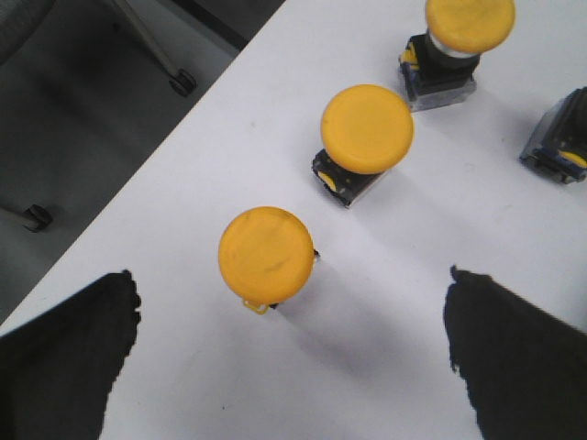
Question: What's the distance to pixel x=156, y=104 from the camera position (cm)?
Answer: Around 106.7cm

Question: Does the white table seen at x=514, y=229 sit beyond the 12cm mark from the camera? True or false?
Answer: True

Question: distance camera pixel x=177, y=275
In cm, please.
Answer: Around 24.8cm

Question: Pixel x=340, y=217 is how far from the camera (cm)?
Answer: Around 25.2cm

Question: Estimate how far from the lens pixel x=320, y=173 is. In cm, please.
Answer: Around 22.2cm

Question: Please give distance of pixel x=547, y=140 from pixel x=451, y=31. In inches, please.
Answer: Around 3.1in

